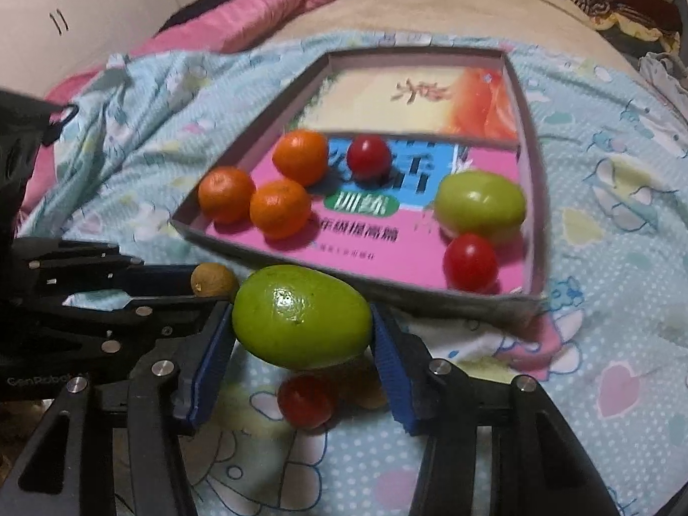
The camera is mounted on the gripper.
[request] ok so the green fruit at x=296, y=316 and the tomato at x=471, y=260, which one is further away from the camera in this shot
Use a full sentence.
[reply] When the green fruit at x=296, y=316 and the tomato at x=471, y=260 are compared by camera distance, the farther is the tomato.
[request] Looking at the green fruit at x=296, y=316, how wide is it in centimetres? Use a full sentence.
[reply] To grasp the green fruit at x=296, y=316, the gripper must open about 3.6 cm.
